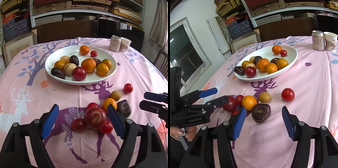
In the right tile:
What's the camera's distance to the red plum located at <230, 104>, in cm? ~17 cm
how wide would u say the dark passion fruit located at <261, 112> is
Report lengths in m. ~0.05 m
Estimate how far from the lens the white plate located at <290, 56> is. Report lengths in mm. ~287 mm
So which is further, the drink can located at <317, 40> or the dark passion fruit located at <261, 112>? The drink can
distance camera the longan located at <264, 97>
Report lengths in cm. ~18 cm
